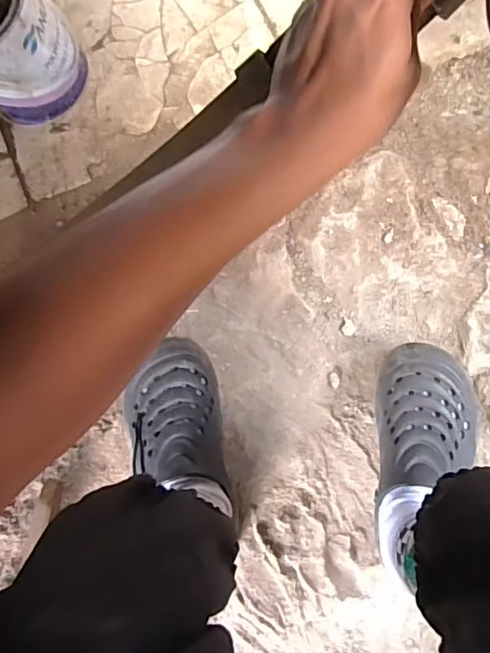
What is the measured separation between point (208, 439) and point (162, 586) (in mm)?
251

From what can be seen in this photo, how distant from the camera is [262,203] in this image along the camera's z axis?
0.26 m

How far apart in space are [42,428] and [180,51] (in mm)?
625

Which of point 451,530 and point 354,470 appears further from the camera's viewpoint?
point 354,470

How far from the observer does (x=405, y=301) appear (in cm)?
61.7

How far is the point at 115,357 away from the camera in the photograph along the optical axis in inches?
9.31

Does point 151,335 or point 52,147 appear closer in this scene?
point 151,335

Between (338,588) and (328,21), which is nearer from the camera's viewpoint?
(328,21)

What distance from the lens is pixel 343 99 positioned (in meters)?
0.27

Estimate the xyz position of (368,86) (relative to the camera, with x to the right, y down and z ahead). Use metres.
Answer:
(0.066, -0.128, 0.264)

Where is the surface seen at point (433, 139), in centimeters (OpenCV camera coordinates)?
(24.4, -24.1, 64.0)

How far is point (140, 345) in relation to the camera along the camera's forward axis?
0.25 metres

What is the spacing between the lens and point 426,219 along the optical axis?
620 millimetres

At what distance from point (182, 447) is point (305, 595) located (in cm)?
22.7

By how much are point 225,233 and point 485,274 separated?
0.46 meters

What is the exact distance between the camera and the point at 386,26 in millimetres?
257

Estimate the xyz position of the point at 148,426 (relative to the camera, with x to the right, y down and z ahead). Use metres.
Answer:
(-0.101, 0.106, 0.581)

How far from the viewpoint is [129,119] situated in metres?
0.70

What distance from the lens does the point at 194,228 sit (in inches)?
9.70

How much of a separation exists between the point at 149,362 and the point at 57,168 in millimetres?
312

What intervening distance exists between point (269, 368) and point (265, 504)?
0.522 ft

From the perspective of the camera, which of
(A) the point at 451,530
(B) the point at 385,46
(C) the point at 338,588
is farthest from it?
(C) the point at 338,588

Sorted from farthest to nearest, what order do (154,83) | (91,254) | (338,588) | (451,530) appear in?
(154,83) → (338,588) → (451,530) → (91,254)
